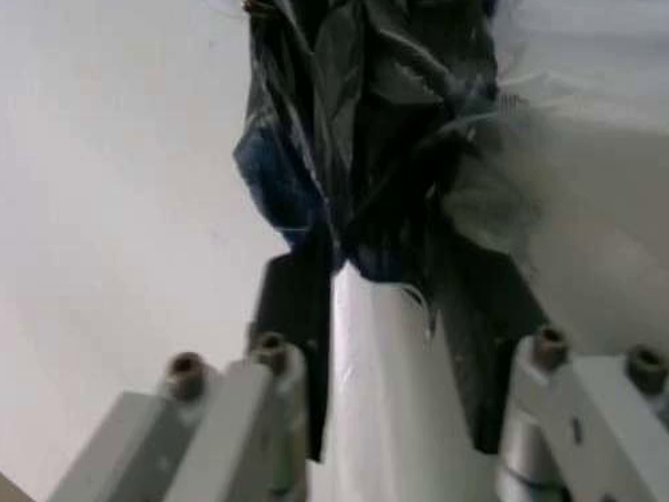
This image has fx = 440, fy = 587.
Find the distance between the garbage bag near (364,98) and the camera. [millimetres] 111 mm
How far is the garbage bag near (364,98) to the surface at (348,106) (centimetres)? 0.4 cm
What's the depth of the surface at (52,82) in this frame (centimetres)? 21.9 cm
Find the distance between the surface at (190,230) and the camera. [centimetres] 22.9 cm
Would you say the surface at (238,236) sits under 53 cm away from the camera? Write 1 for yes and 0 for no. 1
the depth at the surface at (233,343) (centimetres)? 26.1 cm
